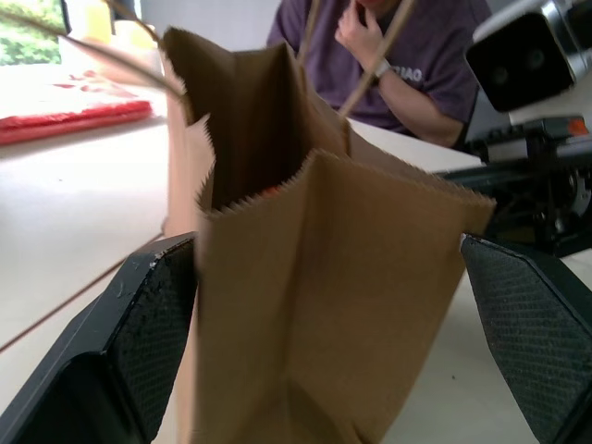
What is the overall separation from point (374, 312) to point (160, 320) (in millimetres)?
69

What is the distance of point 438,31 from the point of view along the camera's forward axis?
781 mm

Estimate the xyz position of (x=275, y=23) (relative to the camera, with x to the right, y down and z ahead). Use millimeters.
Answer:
(-53, -505, 916)

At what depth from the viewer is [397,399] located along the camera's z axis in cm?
13.0

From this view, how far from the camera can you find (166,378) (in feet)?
0.239

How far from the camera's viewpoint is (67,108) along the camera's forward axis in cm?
42.0

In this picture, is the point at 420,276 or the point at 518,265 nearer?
the point at 518,265

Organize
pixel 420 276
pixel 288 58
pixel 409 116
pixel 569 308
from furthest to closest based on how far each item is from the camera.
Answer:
1. pixel 409 116
2. pixel 288 58
3. pixel 420 276
4. pixel 569 308

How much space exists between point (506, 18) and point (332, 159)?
0.133 m

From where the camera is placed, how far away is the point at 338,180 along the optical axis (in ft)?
0.328

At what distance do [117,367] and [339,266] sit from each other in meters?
0.070

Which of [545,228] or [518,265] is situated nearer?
[518,265]

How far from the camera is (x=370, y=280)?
4.39 inches

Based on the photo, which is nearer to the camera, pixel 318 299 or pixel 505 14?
pixel 318 299

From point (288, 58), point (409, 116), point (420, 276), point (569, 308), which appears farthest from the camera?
point (409, 116)

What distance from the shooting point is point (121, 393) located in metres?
0.060

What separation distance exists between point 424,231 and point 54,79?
0.570 metres

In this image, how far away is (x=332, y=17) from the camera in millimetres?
849

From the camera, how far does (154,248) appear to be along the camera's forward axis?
3.03 inches

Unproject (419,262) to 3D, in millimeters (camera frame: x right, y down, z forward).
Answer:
(36, 12, 106)

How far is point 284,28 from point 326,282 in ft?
3.100

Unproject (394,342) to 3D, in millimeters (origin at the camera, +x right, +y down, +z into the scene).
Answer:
(32, 40, 119)

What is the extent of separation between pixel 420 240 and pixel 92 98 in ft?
1.617
